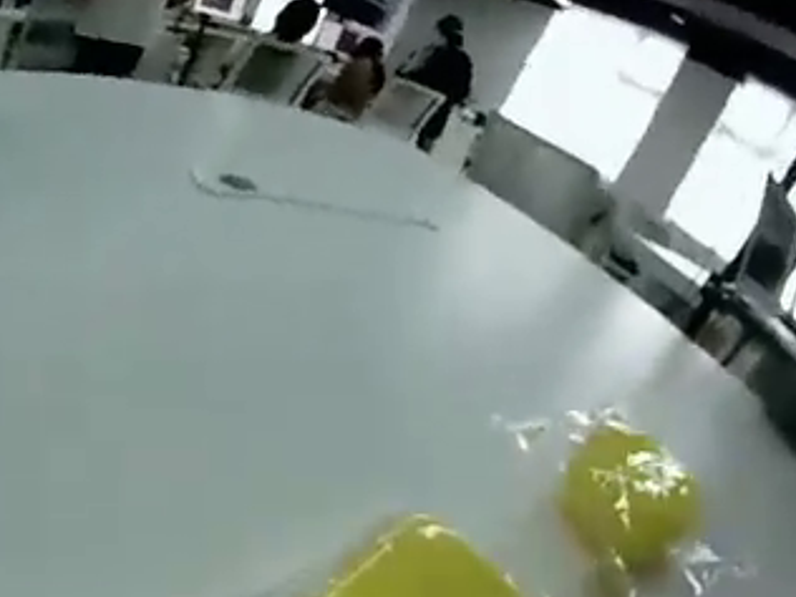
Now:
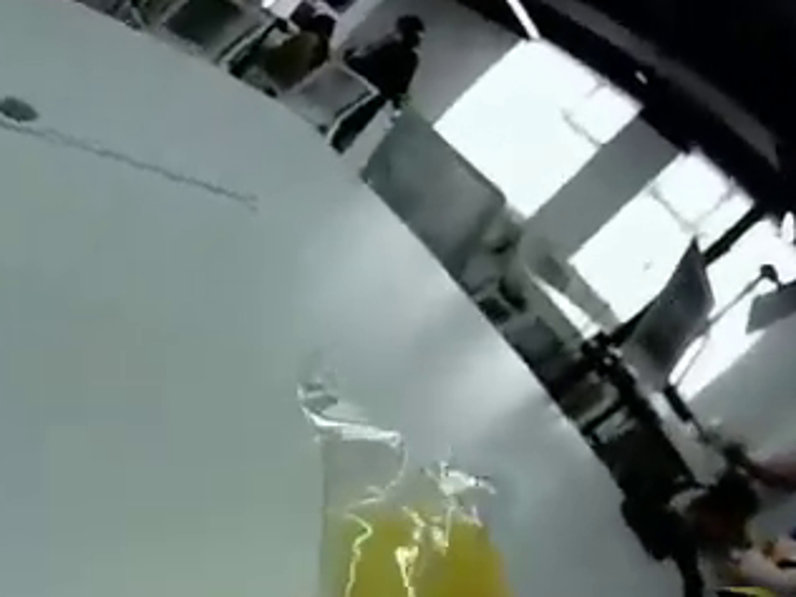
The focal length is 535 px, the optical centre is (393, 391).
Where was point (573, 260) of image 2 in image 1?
[667, 214]
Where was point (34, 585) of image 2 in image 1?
[451, 464]
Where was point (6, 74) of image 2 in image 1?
[194, 155]
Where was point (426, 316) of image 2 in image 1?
[574, 290]
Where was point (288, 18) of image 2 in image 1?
[335, 49]
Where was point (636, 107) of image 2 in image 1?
[682, 49]
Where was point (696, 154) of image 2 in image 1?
[751, 82]
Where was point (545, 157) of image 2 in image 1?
[613, 120]
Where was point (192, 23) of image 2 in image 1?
[257, 78]
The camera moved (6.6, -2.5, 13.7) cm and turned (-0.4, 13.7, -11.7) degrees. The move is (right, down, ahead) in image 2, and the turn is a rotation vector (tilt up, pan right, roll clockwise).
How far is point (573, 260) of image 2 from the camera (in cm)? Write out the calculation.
In image 1: (667, 214)
Lens distortion: too large to triangulate
Estimated depth ≈ 412.5 cm
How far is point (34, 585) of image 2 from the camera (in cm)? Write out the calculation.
In image 1: (451, 464)
Lens distortion: too large to triangulate
Estimated depth ≈ 12.5 cm
